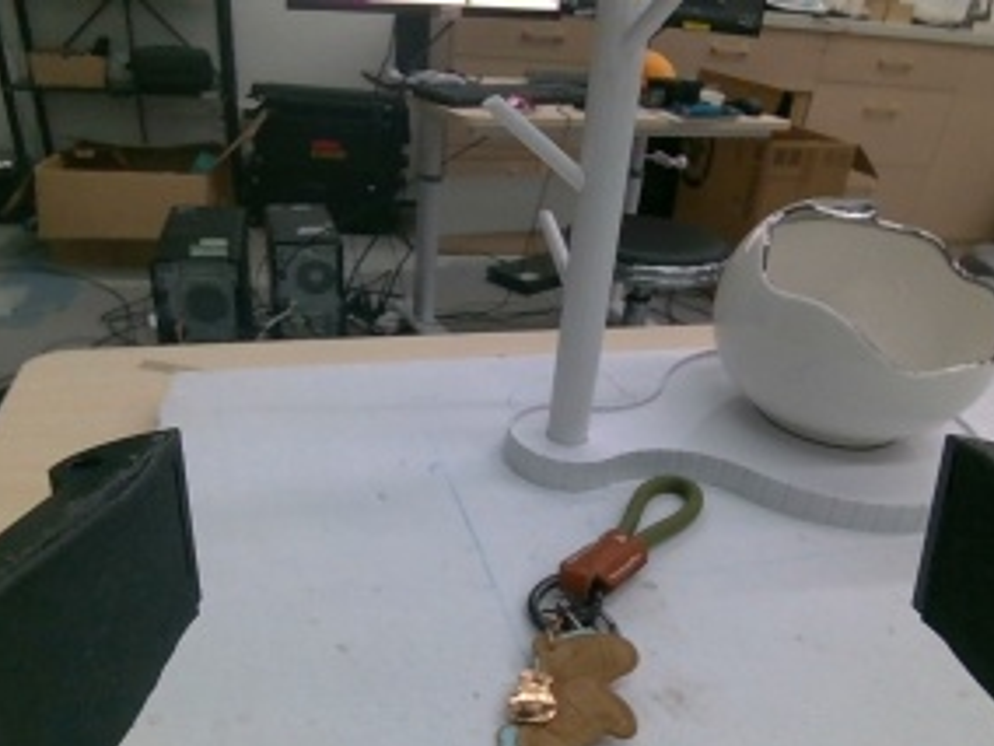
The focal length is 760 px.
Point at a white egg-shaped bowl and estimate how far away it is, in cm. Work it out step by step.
Location: (838, 330)
Edges: (726, 266), (980, 393)
Apparent size = sqrt((980 - 726)^2 + (393 - 266)^2) = 284 px
Physical size ≈ 12.8 cm
Depth = focal length * physical size / apparent size = 760 * 12.8 / 284 = 34.3 cm
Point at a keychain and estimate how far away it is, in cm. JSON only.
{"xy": [568, 709], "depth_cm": 23.9}
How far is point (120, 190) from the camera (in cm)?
224.1
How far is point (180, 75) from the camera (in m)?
2.629
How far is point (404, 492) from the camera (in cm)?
34.5
